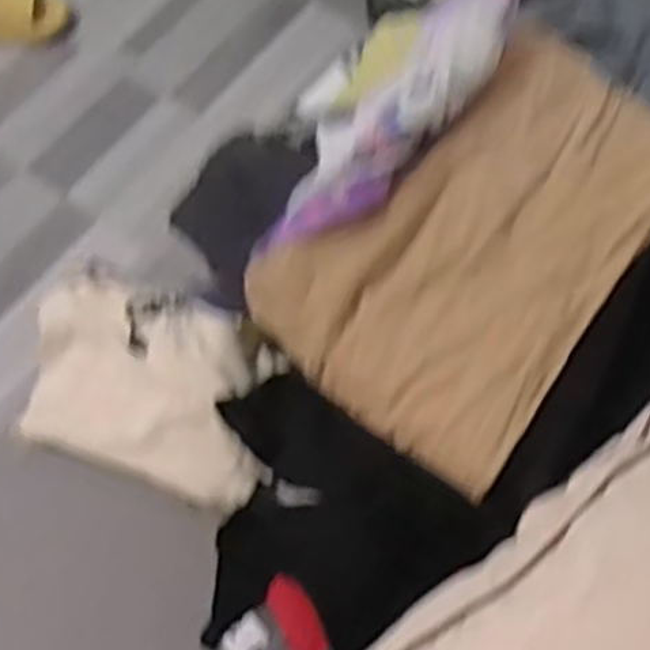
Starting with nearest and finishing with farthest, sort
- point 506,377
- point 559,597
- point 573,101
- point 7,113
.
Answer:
point 559,597 < point 506,377 < point 573,101 < point 7,113

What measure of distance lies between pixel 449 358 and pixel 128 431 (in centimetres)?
29.5

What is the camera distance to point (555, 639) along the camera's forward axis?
1.224 feet

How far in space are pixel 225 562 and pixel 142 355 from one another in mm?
183

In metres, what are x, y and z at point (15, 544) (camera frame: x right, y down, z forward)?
(-0.238, 0.170, 0.738)

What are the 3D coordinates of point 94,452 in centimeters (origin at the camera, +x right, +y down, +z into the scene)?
(-17.6, 9.8, 73.2)

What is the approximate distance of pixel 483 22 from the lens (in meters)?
0.57

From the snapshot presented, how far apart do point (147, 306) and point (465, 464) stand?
32.5cm

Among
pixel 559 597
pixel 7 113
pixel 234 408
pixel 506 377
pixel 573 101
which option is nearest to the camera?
pixel 559 597

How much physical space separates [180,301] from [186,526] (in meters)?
0.17

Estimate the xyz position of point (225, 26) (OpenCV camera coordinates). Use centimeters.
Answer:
(-15.9, -47.9, 153.8)

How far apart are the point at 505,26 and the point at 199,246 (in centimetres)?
27.5

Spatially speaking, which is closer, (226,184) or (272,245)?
(272,245)

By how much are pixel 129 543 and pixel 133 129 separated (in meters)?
0.85

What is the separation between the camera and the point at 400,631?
411mm

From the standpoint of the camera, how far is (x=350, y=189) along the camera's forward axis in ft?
1.79

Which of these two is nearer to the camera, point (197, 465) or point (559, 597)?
point (559, 597)

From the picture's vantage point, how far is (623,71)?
2.232 ft

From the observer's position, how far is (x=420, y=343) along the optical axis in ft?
1.75

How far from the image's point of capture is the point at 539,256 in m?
0.56

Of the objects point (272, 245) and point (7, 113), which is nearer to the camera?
point (272, 245)

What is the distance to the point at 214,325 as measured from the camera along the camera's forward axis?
0.73 m

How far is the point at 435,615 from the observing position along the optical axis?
41.1 centimetres
